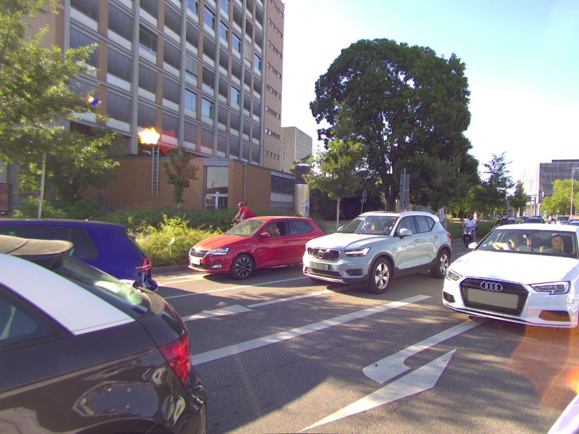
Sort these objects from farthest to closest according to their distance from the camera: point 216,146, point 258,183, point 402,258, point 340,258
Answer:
point 216,146 > point 258,183 > point 402,258 > point 340,258

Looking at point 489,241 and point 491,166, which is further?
point 491,166

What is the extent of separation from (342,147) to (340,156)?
663mm

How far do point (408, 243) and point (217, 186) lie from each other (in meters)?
24.4

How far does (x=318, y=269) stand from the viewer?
24.6 feet

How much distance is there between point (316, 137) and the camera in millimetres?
14952

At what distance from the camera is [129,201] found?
97.4ft

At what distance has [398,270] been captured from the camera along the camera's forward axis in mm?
7474

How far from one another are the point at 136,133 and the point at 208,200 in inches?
446

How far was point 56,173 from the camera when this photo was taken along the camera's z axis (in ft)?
84.2

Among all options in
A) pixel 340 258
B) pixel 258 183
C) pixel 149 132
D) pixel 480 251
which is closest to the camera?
pixel 480 251

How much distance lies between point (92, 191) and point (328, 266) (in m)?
29.3

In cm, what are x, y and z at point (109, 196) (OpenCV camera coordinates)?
(-1473, -164, 3014)

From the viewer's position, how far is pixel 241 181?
28456mm

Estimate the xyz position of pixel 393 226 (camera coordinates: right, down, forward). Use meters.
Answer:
(2.27, 0.19, 7.74)

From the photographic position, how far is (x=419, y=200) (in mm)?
47084

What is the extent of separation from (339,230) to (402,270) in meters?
1.77

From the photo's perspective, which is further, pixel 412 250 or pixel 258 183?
pixel 258 183

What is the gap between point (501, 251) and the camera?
209 inches

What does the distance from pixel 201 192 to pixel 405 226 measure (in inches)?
862

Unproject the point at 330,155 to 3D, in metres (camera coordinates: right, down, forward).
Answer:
(1.77, -2.52, 15.23)

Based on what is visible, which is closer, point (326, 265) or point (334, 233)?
point (326, 265)

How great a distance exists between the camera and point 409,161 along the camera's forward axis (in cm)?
3149
